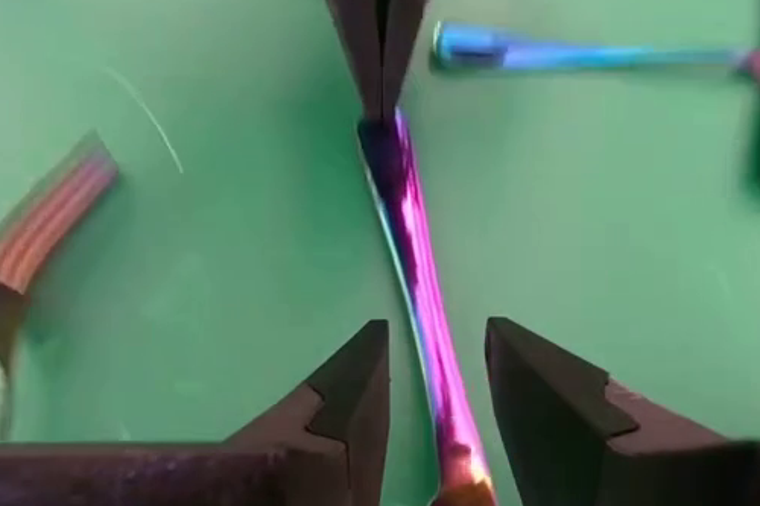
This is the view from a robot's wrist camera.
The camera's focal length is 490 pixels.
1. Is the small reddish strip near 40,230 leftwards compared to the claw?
Yes.
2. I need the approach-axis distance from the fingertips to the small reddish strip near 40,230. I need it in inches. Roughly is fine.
Roughly 2 inches.
